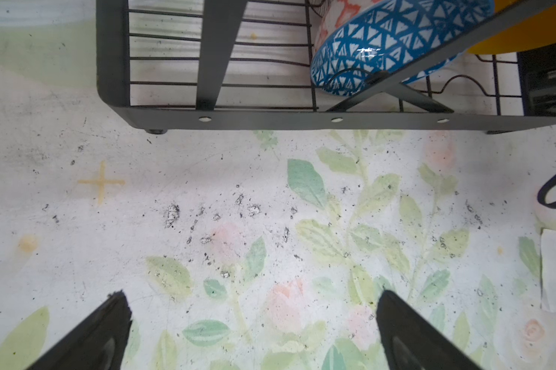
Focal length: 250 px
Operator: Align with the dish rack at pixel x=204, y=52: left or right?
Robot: Easy: left.
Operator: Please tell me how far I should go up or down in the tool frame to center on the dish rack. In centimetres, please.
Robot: Go 8.0 centimeters up.
